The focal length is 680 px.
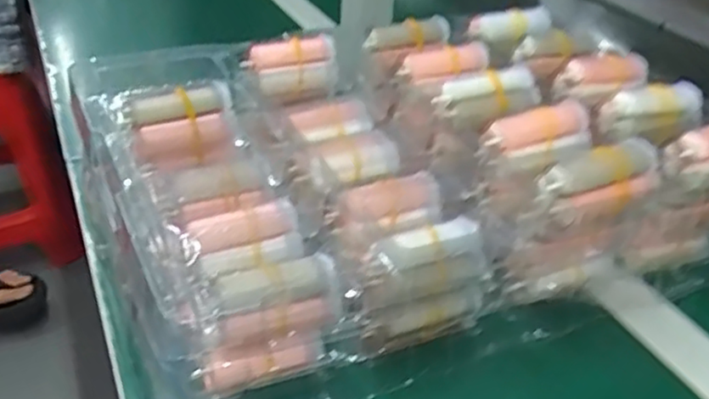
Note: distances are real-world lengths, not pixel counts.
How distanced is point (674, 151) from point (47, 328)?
0.994 metres

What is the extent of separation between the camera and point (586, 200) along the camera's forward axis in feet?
1.196

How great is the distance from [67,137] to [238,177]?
25.6 cm

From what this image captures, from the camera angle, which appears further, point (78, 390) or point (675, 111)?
point (78, 390)

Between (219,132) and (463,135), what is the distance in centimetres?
15.5

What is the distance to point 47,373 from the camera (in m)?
1.085

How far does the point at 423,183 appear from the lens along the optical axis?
1.325ft

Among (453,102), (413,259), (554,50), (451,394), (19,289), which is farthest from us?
(19,289)

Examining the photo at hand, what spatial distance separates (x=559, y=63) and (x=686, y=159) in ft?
0.417

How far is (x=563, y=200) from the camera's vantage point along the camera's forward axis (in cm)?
36.6

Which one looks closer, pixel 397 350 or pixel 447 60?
pixel 397 350

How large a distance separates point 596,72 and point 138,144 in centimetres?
31.5

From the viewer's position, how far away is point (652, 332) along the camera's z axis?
431mm

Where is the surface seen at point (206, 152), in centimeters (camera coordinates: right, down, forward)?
(-9.1, -2.9, 41.3)

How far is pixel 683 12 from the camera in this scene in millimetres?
1420

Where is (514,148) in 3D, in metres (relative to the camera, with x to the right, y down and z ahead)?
(0.093, -0.029, 0.403)

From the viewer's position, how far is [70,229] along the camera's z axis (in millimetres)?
1088

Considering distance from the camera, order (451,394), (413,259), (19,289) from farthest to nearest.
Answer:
(19,289), (451,394), (413,259)

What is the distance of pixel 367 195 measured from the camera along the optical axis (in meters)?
0.394

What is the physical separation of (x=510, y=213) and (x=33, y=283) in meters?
0.904

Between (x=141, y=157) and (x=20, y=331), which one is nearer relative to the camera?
(x=141, y=157)

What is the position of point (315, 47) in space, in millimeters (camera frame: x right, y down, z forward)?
(-27, -106, 475)

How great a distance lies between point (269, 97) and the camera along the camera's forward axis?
0.475 m
